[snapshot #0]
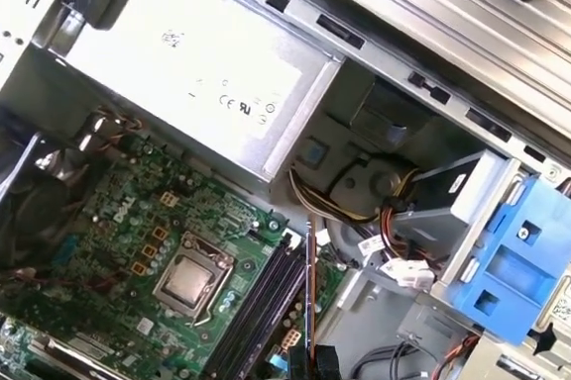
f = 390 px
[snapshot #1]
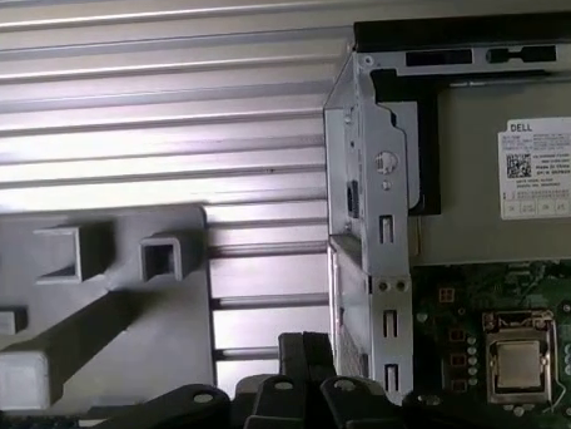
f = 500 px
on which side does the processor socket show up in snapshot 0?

left

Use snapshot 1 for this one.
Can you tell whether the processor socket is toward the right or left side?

right

